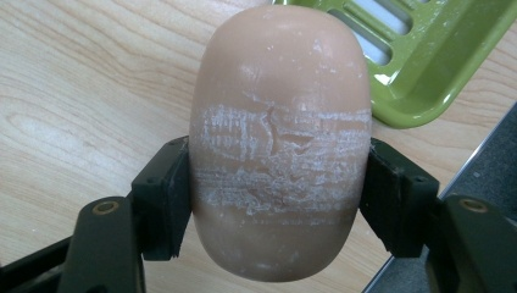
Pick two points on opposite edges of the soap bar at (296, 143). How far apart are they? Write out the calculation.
Physical size ≈ 5.5 cm
Edge pixels: (189, 143), (370, 143)
Size in pixels = 370 − 189 = 181 px
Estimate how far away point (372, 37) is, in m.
0.138
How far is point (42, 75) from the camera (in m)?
0.138
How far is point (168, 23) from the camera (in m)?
0.133
